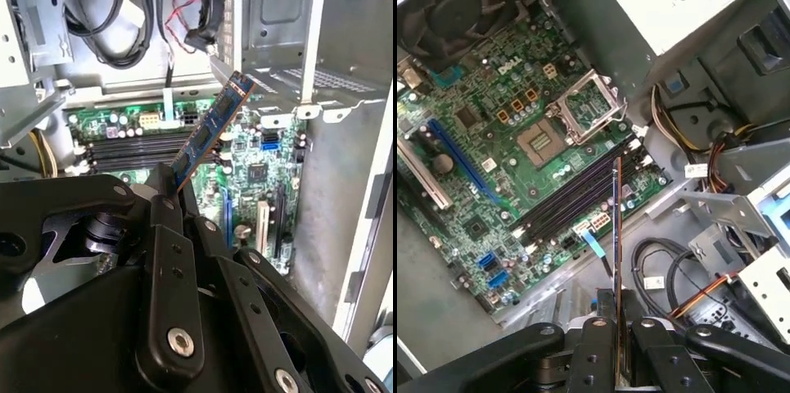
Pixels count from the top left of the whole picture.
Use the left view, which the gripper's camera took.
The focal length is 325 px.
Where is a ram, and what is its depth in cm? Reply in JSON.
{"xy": [210, 132], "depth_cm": 13.8}
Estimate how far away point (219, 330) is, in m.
0.08
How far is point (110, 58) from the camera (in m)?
0.32
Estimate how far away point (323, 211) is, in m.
0.32
